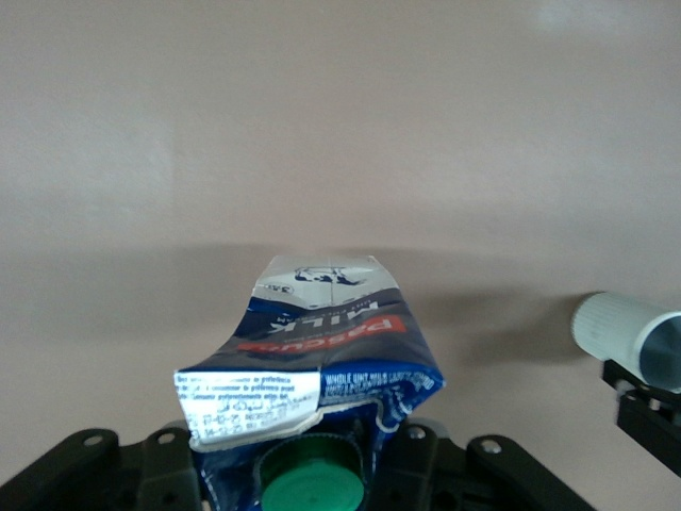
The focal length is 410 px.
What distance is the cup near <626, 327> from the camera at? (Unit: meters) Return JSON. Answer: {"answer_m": 0.393}
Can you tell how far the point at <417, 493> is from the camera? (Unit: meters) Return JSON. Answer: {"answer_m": 0.087}
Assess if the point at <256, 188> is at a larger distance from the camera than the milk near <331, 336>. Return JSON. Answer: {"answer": true}
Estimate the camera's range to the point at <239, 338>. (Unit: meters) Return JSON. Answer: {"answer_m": 0.136}
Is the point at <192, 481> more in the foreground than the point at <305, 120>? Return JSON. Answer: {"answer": true}
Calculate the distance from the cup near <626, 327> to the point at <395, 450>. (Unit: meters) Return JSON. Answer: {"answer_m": 0.384}
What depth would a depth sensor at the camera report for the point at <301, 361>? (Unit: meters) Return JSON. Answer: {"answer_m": 0.113}
